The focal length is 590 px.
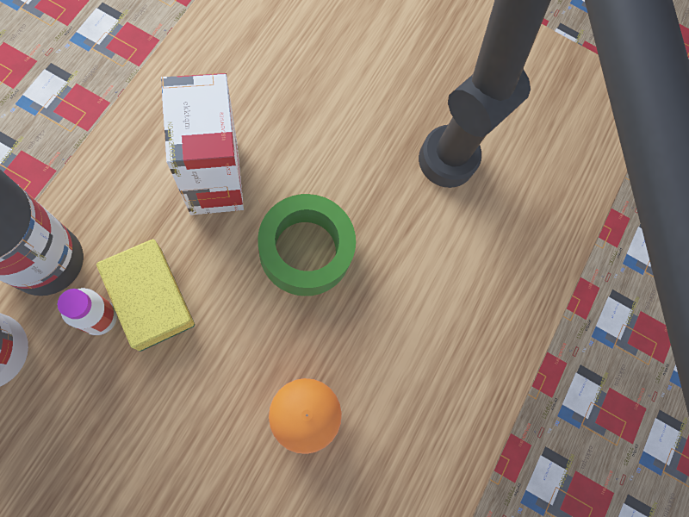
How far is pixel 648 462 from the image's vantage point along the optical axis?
1.410 metres

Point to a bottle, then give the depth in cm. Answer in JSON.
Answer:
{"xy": [87, 311], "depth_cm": 61.2}

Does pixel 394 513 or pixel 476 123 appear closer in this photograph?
pixel 476 123

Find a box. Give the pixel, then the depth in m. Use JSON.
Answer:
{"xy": [201, 142], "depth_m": 0.590}

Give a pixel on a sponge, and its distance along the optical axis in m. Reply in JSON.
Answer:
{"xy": [145, 295], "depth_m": 0.665}

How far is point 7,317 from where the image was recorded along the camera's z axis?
2.160ft

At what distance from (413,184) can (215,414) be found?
1.246 feet

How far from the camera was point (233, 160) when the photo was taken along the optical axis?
0.599 metres

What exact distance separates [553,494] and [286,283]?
1025mm

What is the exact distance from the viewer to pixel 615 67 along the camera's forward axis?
1.139 feet

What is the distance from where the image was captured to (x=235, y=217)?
29.12 inches

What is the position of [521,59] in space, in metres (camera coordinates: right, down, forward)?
(0.165, -0.186, 0.549)

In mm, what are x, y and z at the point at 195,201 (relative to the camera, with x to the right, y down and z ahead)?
(-176, -67, 691)

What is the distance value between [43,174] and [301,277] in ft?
3.442

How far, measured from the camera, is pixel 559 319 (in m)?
0.750

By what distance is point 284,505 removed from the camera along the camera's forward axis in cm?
65.9

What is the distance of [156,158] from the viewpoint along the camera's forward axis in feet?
2.458

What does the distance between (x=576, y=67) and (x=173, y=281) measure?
0.639m

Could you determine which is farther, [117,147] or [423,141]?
[423,141]

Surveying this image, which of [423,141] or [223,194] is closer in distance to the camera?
[223,194]
